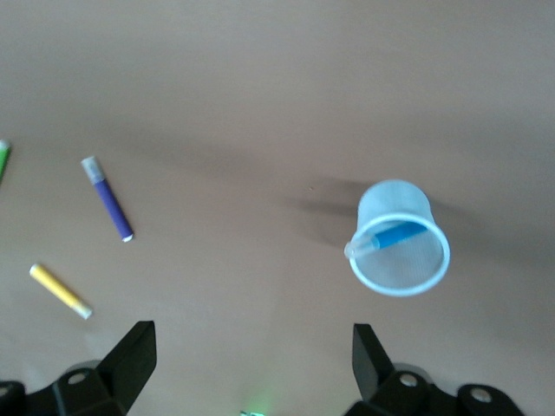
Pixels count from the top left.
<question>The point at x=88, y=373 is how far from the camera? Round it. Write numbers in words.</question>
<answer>Eleven centimetres</answer>
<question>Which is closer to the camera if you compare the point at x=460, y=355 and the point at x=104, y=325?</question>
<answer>The point at x=460, y=355</answer>
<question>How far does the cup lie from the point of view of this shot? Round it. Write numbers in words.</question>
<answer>Thirty-one centimetres</answer>
